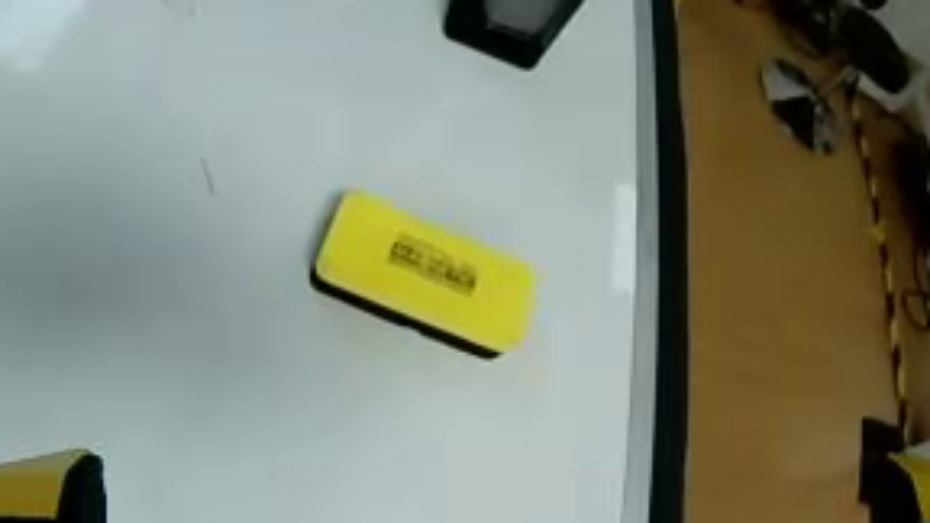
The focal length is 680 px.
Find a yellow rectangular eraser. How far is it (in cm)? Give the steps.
Location: (389, 263)
Edge pixels: (328, 235), (527, 320)
Size in the image = sqrt((527 - 328)^2 + (320 - 235)^2) = 216 px
Actual size: about 10.8 cm
Distance from the camera = focal length * actual size / size in the image = 680 * 10.8 / 216 = 34.0 cm
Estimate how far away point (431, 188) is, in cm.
39.1
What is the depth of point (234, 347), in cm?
29.7
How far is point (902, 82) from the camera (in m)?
1.787
